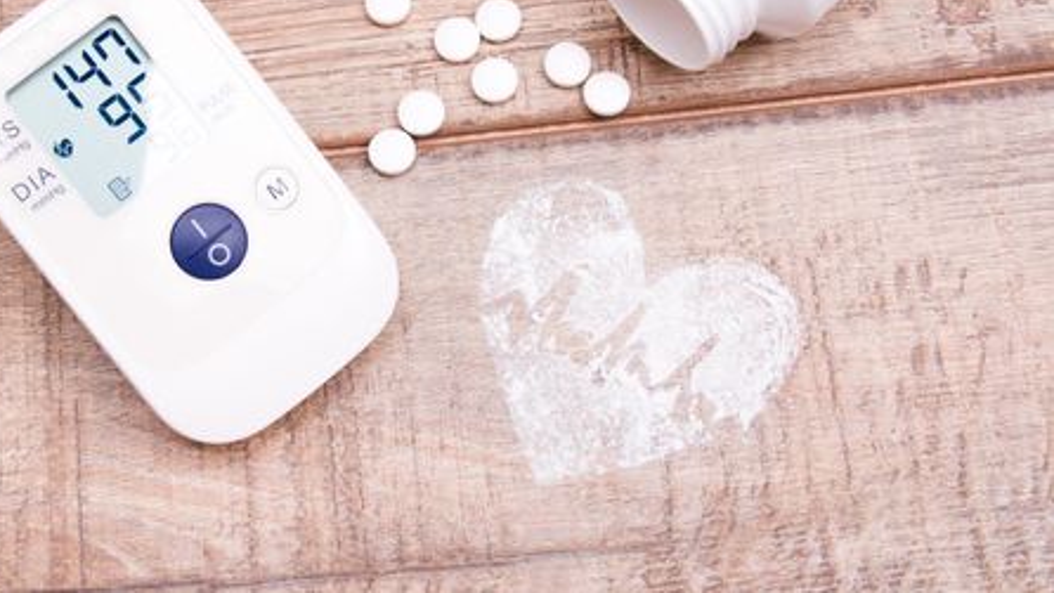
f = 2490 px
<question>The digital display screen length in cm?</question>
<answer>4.6 centimeters</answer>
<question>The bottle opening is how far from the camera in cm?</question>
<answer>65.4 centimeters</answer>
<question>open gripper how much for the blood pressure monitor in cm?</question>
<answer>7.2 centimeters</answer>
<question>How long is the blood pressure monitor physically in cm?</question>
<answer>11.7 centimeters</answer>
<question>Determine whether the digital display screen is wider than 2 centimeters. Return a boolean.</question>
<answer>true</answer>
